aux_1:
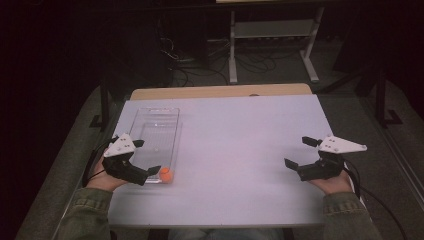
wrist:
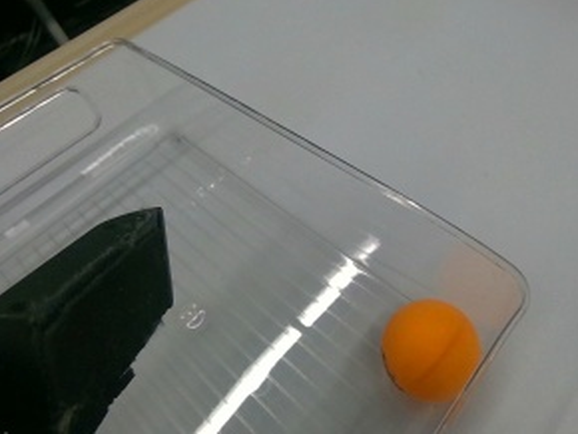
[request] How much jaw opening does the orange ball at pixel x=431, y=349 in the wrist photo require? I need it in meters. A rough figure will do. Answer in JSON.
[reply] {"result_m": 0.04}
